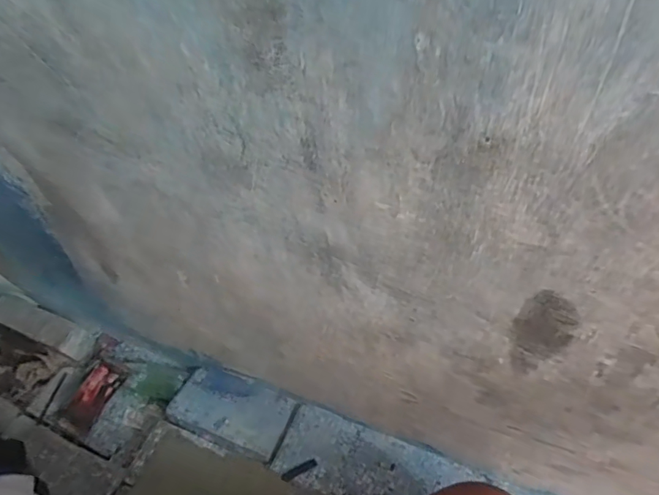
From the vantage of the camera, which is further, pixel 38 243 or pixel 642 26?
pixel 38 243

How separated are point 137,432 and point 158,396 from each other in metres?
0.07

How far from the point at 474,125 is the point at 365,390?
45.5cm

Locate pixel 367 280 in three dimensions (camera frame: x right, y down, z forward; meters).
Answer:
(0.040, 0.035, 0.493)

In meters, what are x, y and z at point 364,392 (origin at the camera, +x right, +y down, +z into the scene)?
(0.050, 0.207, 0.673)

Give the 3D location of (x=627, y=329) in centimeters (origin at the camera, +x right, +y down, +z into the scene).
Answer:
(24.6, 6.8, 39.1)

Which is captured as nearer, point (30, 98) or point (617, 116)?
point (617, 116)

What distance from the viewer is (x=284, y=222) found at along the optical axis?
483 millimetres

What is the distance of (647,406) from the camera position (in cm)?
44.7

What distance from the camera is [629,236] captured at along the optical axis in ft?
1.07

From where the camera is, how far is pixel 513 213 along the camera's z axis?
1.165ft

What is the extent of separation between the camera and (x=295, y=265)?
53.5 centimetres

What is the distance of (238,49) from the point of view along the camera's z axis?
1.156 ft

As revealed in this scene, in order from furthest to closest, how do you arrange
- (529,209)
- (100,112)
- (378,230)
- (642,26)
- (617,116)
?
(100,112) > (378,230) > (529,209) > (617,116) > (642,26)

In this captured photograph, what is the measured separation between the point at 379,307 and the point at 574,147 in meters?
0.28

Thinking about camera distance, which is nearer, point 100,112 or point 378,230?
point 378,230

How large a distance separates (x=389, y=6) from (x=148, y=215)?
42.9 centimetres

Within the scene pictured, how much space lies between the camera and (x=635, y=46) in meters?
0.25

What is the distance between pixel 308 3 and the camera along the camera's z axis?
30.5 centimetres

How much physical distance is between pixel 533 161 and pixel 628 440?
0.36m

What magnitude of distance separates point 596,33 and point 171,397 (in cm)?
83.4

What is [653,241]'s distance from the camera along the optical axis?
0.32 m

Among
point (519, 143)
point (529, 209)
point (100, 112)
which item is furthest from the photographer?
point (100, 112)
